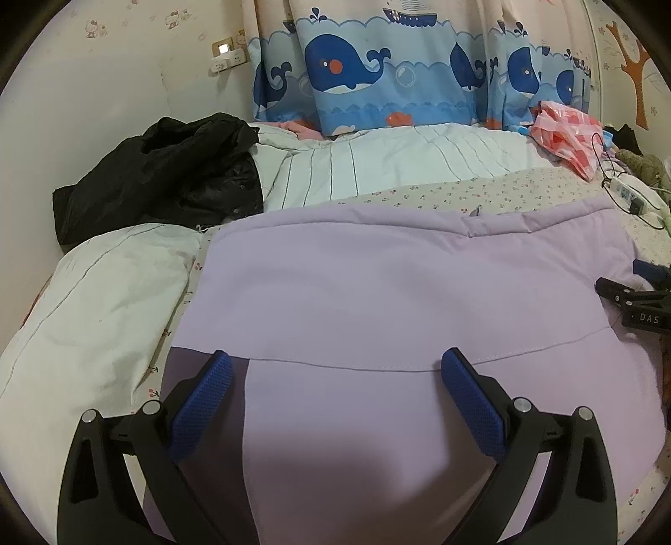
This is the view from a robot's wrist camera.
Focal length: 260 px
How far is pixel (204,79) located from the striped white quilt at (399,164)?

34.7 inches

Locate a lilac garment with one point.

(377,302)

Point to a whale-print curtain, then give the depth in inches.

(377,63), 24.8 inches

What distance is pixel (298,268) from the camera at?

7.3 inches

